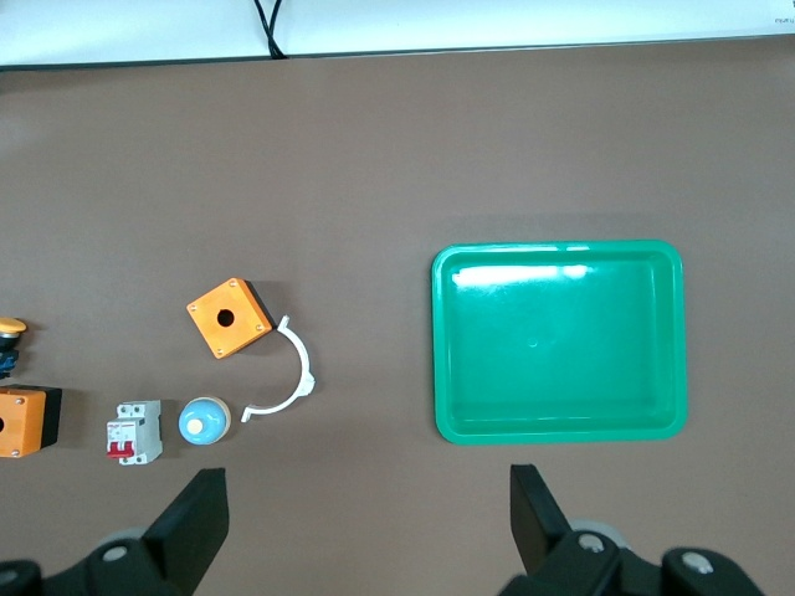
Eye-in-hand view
Prompt: Tell me if the green tray would slide into a 20 centimeters opening without touching the sides. Reply YES or NO.
Response: NO

Prompt: Tell me the distance from the viewpoint to the green tray. Give it in cm.
Response: Around 65.5 centimeters.

